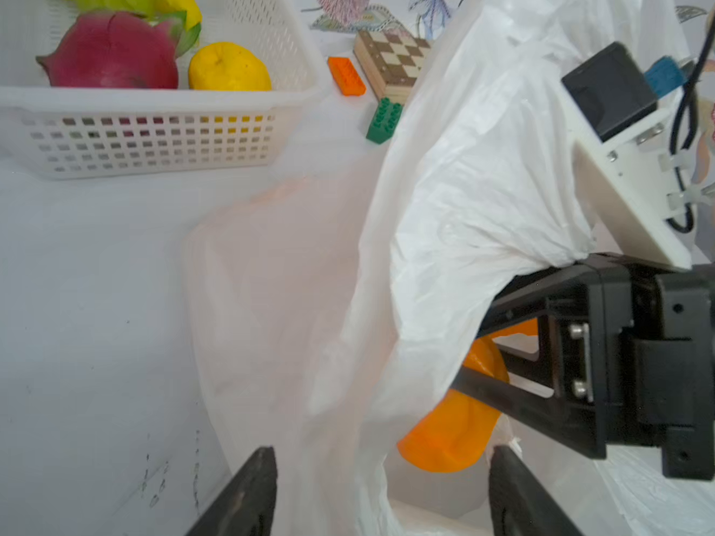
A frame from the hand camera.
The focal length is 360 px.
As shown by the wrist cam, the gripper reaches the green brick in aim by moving up.
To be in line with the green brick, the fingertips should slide 0.4 in right.
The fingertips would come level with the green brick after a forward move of 16.9 in.
